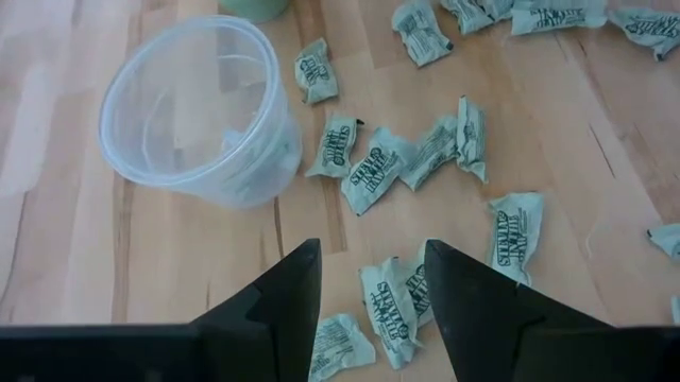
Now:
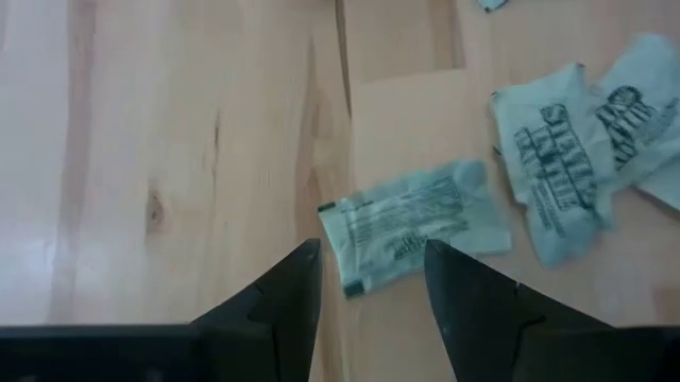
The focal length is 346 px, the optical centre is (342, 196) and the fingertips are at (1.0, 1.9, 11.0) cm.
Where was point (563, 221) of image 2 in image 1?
[394, 345]
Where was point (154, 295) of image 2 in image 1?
out of view
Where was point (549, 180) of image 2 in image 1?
[385, 323]
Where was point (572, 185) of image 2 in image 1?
[395, 325]
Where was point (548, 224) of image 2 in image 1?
[388, 346]
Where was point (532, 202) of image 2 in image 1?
[380, 334]
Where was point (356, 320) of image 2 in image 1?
out of view
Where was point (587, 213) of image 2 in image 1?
[404, 341]
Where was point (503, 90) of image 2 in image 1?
[363, 268]
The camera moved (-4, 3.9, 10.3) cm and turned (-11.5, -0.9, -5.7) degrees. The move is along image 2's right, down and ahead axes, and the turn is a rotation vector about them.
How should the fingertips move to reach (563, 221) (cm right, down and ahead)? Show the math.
Match in image 1: (394, 345)
Lens distortion: small
With the camera's turn undone = (394, 345) rotated by (11.5, 0.9, 5.7) degrees = (385, 273)
Shift in x = 385 - 563 = -178 px
Pixels from centre = 385 - 342 = 43 px
Depth = (focal length * move right - pixels from centre * move ahead) / shift = (346 * (-4) - 43 * 10.3) / (-178) = (-1384 - 442.9) / (-178) = -1826.9 / (-178) = 10.3 cm
Right of the camera = (x - centre x) * depth / focal length = (563 - 342) * 10.3 / 346 = 6.6 cm
Down from the camera = (y - centre y) * depth / focal length = (221 - 196) * 10.3 / 346 = 0.7 cm
Offset = (right, down, depth) - fingertips = (6.6, 0.7, 10.3) - (1.0, 1.9, 11.0) = (5.6, -1.2, -0.7) cm
Would the fingertips close on that exact spot? no
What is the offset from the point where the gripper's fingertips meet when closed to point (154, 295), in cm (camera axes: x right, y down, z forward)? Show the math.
Match in image 1: out of view, so can't triangulate
Depth ≈ 13.3 cm
Right of the camera = (x - centre x) * depth / focal length = (154 - 342) * 13.3 / 346 = -7.2 cm
Down from the camera = (y - centre y) * depth / focal length = (295 - 196) * 13.3 / 346 = 3.8 cm
Offset = (right, down, depth) - fingertips = (-7.2, 3.8, 13.3) - (1.0, 1.9, 11.0) = (-8.2, 1.9, 2.3) cm
Would the fingertips close on that exact spot? no
